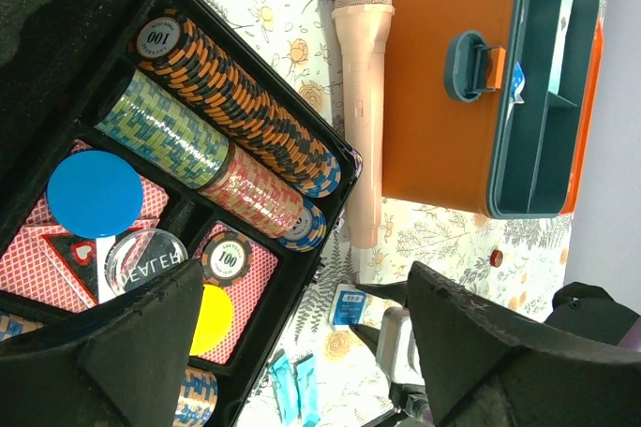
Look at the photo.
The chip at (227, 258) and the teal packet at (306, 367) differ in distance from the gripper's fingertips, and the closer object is the chip.
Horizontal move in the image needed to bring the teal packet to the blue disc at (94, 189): left.
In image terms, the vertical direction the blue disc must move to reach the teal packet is down.
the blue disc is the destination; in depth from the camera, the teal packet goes closer
